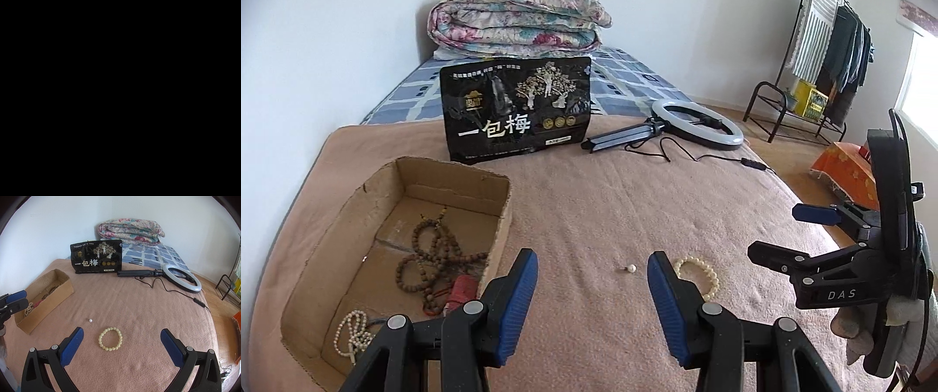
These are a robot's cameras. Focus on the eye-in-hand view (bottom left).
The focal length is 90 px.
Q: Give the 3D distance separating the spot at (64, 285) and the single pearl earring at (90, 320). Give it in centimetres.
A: About 14.6 cm, straight-line.
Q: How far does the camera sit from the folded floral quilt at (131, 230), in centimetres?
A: Roughly 78.9 cm.
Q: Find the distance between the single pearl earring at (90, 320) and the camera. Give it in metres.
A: 0.238 m.
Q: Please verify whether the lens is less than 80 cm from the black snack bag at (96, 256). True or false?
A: true
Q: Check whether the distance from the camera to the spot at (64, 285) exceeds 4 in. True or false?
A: true
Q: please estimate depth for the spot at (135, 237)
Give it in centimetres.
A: About 83.4 cm from the camera.
